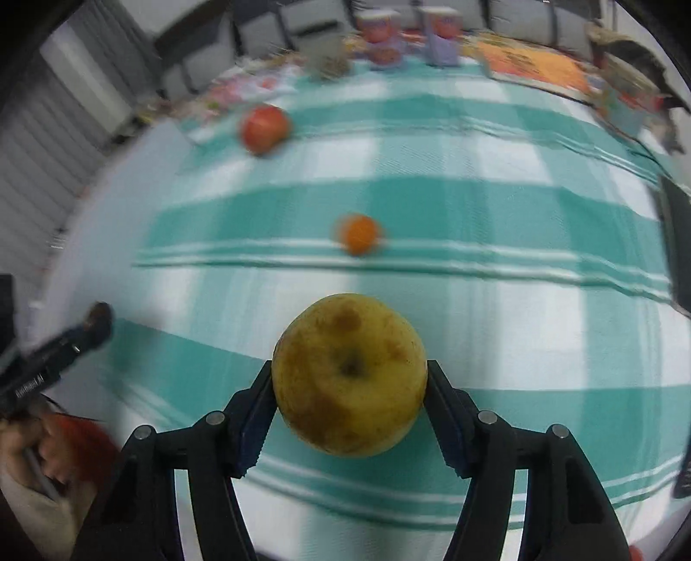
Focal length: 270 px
From this photo, how wide is the small orange located at (358, 233)?
=> 3.3cm
Is the red apple located at (264, 127) farther from the camera than the yellow apple located at (350, 375), or is it the other way around?
=> the red apple
What's the distance from my viewpoint to the small orange located at (358, 233)?
=> 18.6cm
